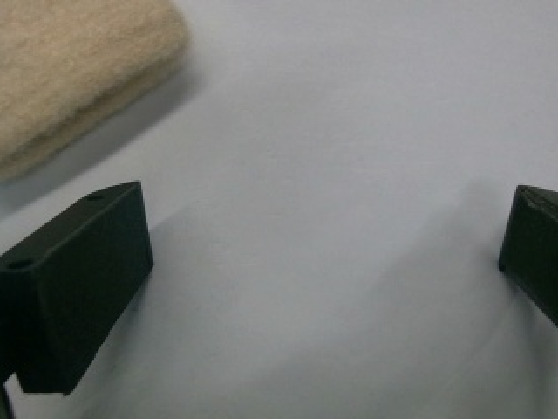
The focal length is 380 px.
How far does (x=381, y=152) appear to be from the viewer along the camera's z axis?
0.111 meters

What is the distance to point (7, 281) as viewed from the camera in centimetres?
5.8

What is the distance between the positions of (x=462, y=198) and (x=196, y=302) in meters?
0.078

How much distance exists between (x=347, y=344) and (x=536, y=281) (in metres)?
0.043

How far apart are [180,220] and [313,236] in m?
0.036

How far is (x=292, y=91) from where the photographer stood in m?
0.122

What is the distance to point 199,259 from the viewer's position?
0.328ft

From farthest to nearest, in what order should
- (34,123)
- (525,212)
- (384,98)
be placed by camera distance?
(384,98) → (34,123) → (525,212)

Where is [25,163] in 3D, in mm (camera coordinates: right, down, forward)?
(-69, -13, 106)

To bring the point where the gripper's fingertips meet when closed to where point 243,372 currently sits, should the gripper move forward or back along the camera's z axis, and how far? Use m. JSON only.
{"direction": "back", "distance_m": 0.023}

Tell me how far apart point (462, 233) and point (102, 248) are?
3.46 inches

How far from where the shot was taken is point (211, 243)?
10.2 cm

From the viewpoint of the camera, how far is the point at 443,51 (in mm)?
127

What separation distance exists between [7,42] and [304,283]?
98 millimetres

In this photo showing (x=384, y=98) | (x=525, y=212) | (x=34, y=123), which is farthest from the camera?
(x=384, y=98)

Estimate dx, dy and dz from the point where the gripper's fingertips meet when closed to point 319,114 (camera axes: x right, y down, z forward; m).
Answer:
(-0.004, -0.032, 0.007)

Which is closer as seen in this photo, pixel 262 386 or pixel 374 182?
pixel 262 386

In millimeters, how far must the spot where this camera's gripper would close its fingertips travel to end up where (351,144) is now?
22

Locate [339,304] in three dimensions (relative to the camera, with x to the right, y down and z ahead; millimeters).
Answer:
(15, 24, 94)

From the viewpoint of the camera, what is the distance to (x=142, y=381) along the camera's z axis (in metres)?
0.089

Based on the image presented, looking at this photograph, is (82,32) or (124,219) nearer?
(124,219)

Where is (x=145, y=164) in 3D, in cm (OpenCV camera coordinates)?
(-3.8, -1.3, 11.2)

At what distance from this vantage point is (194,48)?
0.131 m

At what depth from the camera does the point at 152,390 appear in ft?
0.288

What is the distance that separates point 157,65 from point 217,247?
56 millimetres

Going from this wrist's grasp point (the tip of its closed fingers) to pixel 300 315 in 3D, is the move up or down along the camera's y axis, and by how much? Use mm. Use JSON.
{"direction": "down", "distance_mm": 24}

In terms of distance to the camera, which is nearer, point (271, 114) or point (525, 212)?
point (525, 212)
